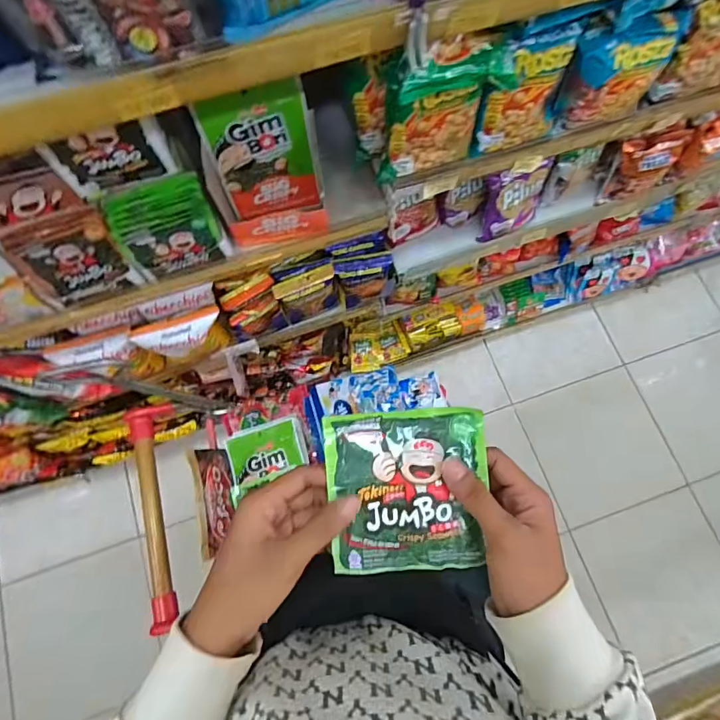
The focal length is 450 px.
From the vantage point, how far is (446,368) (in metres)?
1.388

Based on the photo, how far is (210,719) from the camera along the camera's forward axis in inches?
11.67

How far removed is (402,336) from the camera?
1300 mm

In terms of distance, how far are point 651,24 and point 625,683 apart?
0.698m

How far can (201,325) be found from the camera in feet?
2.588

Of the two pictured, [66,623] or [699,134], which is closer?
[699,134]

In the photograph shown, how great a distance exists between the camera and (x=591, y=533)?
138.4cm

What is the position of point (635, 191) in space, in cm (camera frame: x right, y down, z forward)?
(52.4, -32.1, 86.2)

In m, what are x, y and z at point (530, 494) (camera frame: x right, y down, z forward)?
(0.122, 0.097, 0.325)

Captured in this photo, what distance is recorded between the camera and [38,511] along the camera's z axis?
1.350m

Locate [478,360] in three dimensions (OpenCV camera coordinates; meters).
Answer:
(0.373, 0.003, 1.423)

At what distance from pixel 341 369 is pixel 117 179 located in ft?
2.658

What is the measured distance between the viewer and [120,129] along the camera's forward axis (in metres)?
0.494

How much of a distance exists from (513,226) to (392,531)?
0.689 m

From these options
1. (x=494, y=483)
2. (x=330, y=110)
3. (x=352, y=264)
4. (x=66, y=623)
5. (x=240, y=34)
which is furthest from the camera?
(x=66, y=623)

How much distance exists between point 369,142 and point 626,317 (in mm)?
1236

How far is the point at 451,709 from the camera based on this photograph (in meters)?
0.307

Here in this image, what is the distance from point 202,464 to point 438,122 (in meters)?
0.596

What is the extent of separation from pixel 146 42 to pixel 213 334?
53.9 cm

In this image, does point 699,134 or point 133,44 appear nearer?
point 133,44

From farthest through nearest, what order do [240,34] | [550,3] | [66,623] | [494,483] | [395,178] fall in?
1. [66,623]
2. [395,178]
3. [550,3]
4. [240,34]
5. [494,483]

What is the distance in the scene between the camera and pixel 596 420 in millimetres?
1511

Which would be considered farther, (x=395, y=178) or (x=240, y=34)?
(x=395, y=178)
